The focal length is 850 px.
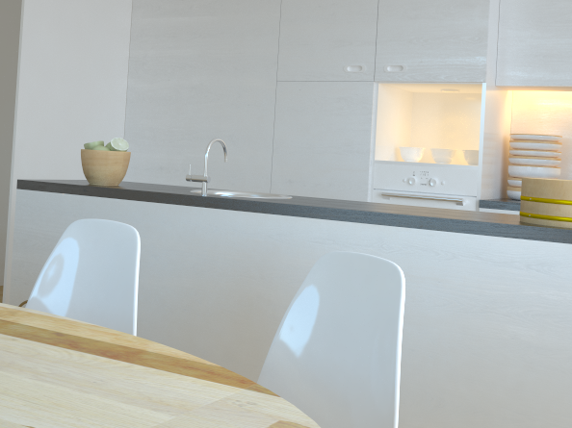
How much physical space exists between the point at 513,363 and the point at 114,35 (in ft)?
11.7

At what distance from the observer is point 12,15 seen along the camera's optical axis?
20.5 ft

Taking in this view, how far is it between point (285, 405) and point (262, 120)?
12.2 ft

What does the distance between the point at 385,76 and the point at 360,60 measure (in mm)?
175

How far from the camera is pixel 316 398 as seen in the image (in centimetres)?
196

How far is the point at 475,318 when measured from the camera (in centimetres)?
262

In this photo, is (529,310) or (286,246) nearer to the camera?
(529,310)

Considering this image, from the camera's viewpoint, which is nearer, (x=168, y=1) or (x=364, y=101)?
(x=364, y=101)

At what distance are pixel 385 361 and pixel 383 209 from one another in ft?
3.89

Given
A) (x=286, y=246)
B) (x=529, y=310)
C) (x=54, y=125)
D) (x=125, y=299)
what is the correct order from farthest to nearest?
(x=54, y=125) → (x=286, y=246) → (x=529, y=310) → (x=125, y=299)

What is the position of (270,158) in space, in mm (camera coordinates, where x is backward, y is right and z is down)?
(-4965, -93, -326)

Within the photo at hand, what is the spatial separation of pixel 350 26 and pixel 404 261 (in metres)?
2.32

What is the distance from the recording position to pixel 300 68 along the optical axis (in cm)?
485

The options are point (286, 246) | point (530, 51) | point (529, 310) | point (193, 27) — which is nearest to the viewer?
point (529, 310)

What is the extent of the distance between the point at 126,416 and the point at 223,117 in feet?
13.0

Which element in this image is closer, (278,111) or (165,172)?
(278,111)

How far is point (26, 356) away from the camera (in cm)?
152

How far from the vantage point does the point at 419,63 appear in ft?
14.9

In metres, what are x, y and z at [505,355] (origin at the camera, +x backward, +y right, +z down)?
(-2.59, 0.63, 0.41)

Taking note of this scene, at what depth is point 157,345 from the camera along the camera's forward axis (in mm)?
1674

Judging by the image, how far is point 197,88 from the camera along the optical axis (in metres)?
5.18

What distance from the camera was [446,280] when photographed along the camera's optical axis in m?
2.66

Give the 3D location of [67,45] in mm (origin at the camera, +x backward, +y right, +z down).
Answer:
(-4901, -1289, -993)
